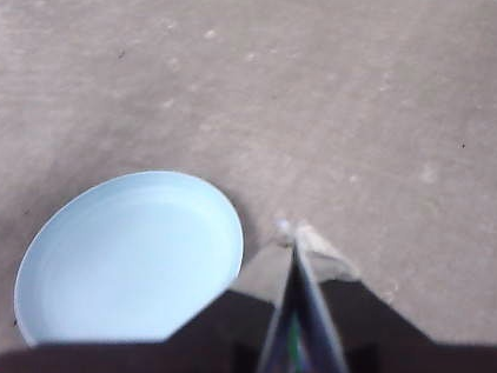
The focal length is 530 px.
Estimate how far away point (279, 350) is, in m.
0.10
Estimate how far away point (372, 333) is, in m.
0.08
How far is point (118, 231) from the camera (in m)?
0.51
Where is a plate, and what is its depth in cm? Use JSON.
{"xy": [128, 257], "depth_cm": 49.2}
